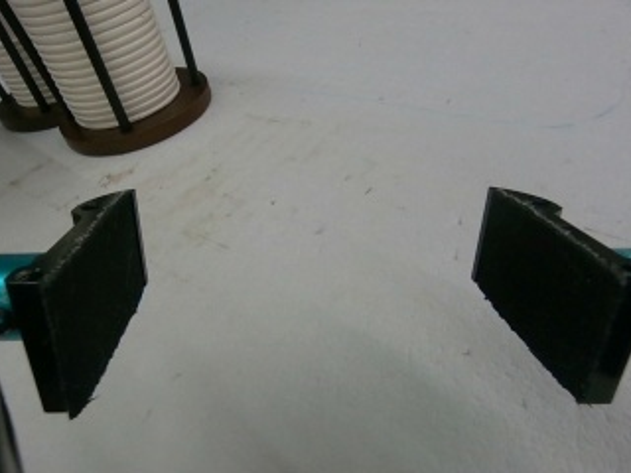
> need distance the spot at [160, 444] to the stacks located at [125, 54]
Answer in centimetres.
My estimate is 21.6 cm.
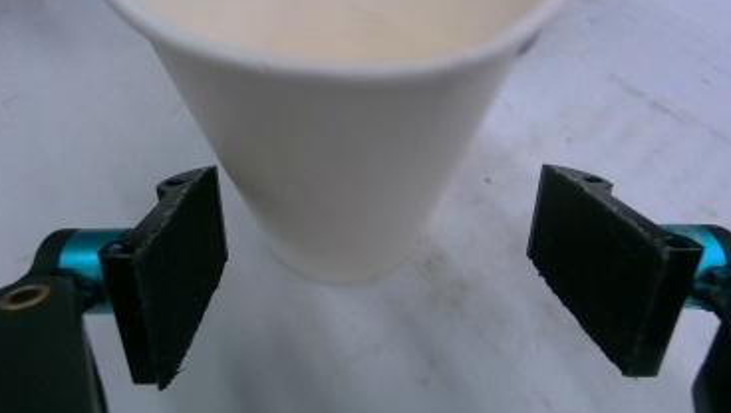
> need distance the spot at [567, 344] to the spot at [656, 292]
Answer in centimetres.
My estimate is 5.6 cm.
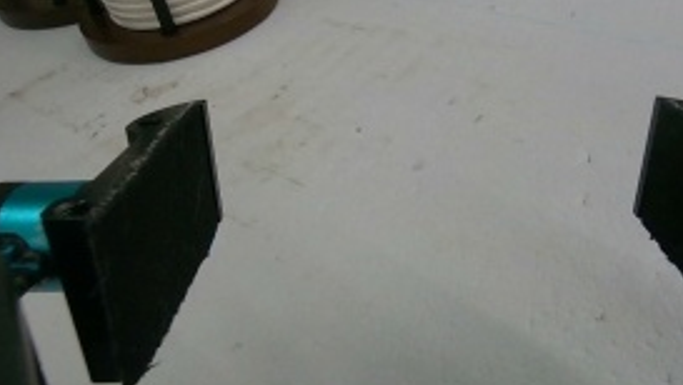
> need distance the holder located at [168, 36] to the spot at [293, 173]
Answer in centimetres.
My estimate is 12.0 cm.
